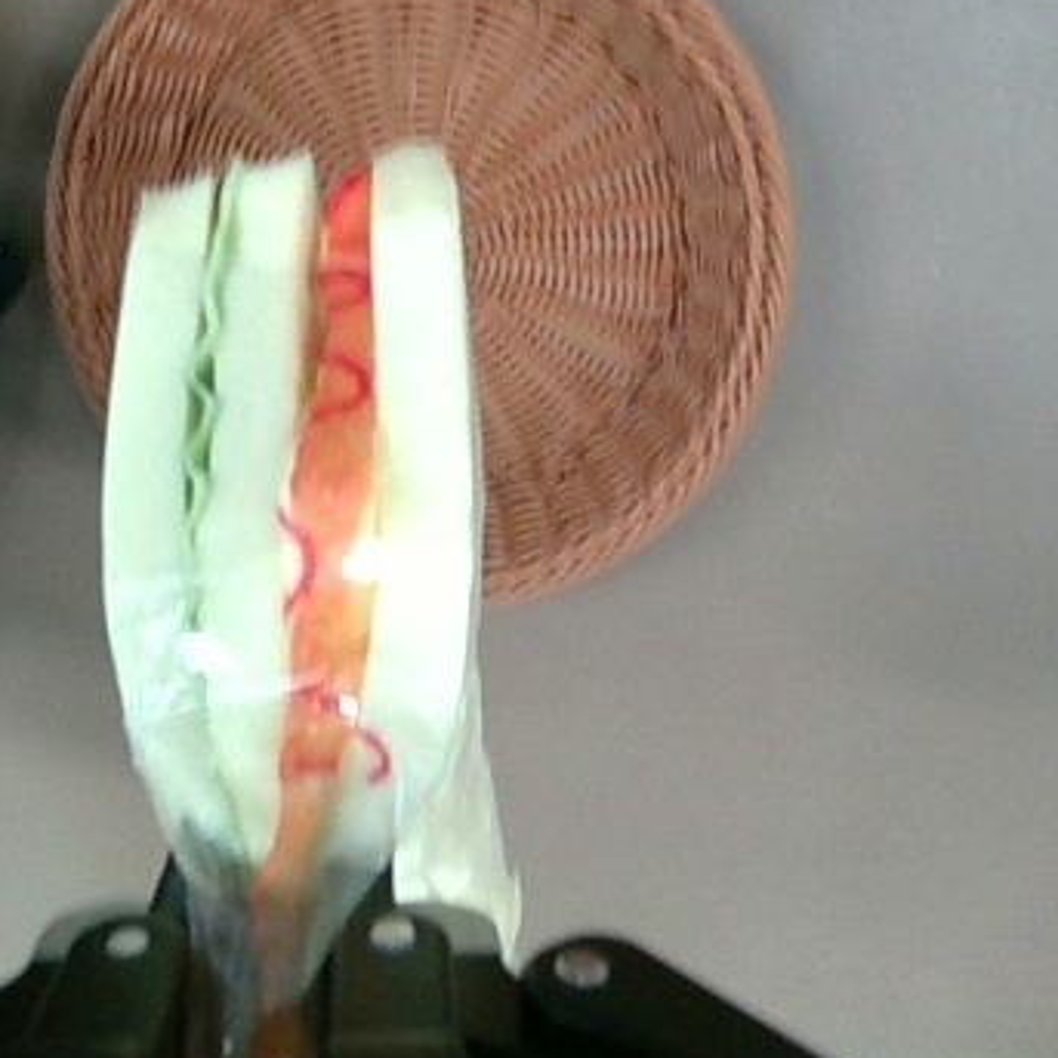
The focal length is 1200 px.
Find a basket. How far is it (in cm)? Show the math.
Location: (458, 4)
Endpoints: (96, 39), (772, 363)
Span in pixels = sqrt((772 - 96)**2 + (363 - 39)**2) = 750 px
Actual span ~ 28.4 cm
Depth = focal length * actual span / span in pixels = 1200 * 28.4 / 750 = 45.4 cm
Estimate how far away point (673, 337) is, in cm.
49.3
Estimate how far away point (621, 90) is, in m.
0.471
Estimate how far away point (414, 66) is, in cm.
47.8
